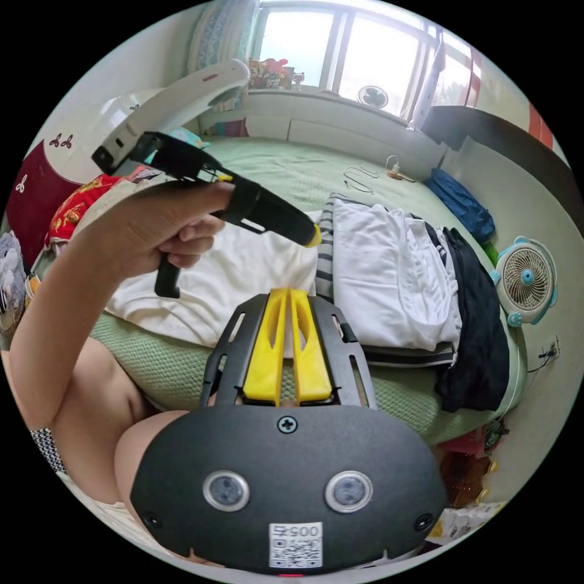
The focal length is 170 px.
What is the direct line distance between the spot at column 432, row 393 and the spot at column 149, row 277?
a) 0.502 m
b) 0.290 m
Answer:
a)
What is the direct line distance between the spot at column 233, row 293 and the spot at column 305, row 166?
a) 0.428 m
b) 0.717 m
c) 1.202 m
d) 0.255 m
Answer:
b)
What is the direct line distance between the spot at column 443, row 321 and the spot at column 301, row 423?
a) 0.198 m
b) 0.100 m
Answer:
a)
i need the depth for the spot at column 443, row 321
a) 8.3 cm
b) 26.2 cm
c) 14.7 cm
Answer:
c)
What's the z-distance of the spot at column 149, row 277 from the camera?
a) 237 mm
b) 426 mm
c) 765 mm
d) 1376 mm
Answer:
a)
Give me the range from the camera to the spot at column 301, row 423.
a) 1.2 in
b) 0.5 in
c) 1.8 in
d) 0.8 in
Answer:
c)
